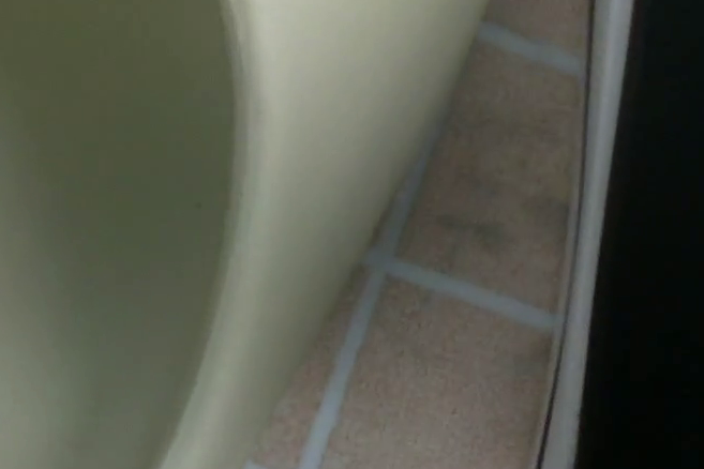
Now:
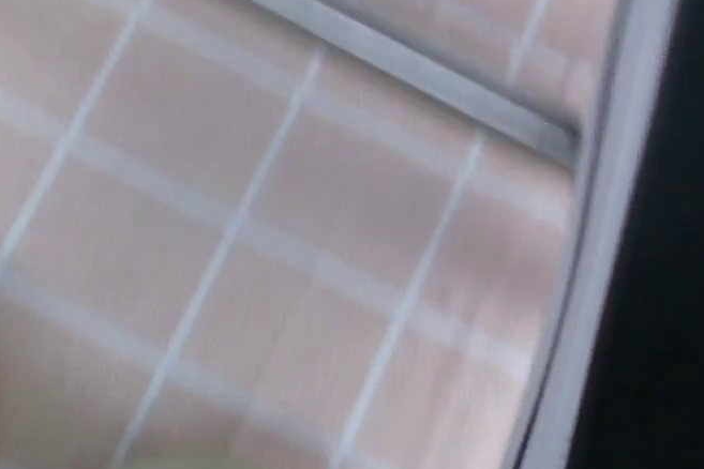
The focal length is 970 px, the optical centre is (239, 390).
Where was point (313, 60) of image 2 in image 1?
out of view
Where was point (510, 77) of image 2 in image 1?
out of view
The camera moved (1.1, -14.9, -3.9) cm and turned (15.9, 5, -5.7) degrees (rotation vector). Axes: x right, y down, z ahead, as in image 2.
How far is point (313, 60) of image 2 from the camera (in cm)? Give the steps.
Match in image 1: out of view, so can't triangulate
Estimated depth ≈ 28.1 cm
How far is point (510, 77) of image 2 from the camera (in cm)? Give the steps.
Match in image 1: out of view, so can't triangulate
Estimated depth ≈ 28.3 cm
